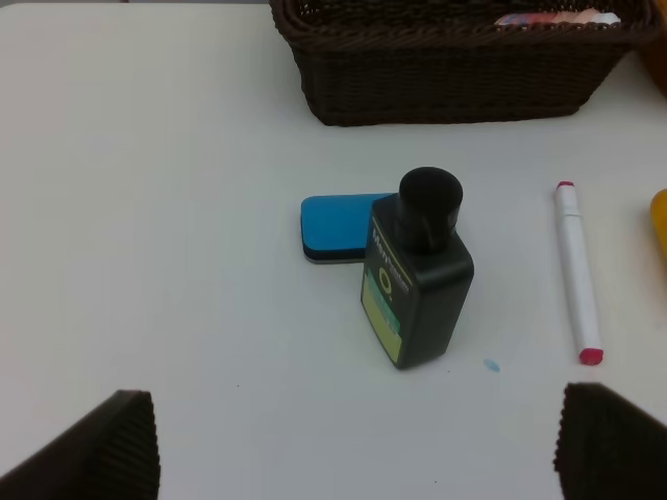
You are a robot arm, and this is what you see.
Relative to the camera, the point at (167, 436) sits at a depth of 36.9 centimetres.
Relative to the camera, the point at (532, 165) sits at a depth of 51.5 centimetres.
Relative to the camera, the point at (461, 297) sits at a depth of 34.3 centimetres.
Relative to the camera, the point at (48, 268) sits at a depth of 43.0 centimetres.
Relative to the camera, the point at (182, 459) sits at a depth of 36.2 centimetres.
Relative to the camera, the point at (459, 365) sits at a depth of 40.7 centimetres.
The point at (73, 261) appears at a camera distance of 43.4 centimetres.
